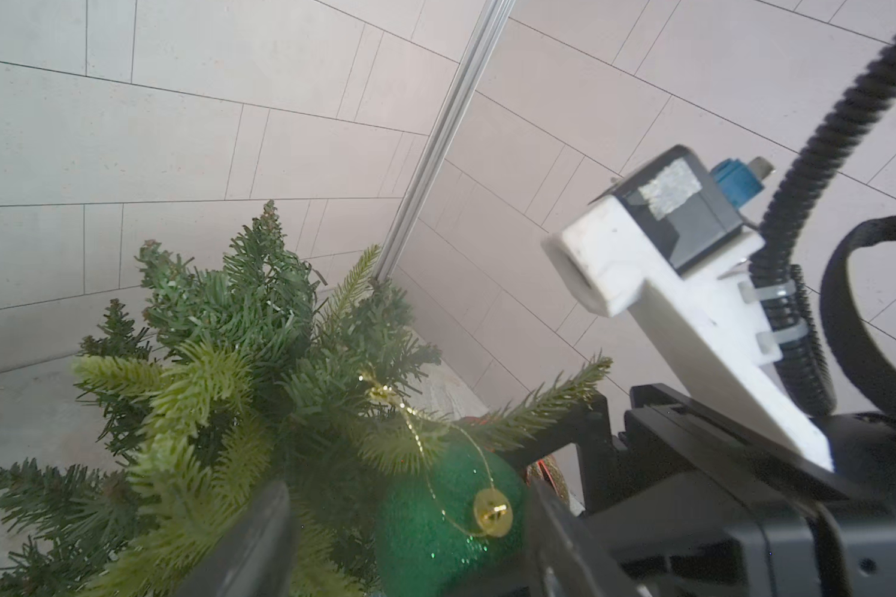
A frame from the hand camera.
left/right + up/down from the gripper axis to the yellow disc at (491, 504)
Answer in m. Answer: 0.024 right and 0.027 down
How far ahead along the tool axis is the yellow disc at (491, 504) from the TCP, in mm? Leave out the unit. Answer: 14
